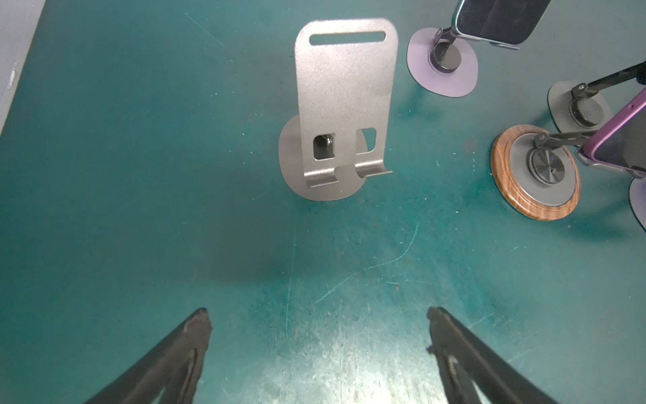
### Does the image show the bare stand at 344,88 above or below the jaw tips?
above

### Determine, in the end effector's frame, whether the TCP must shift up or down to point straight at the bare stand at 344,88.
up

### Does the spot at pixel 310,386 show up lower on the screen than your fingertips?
yes

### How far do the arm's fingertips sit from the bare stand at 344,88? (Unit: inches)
4.5

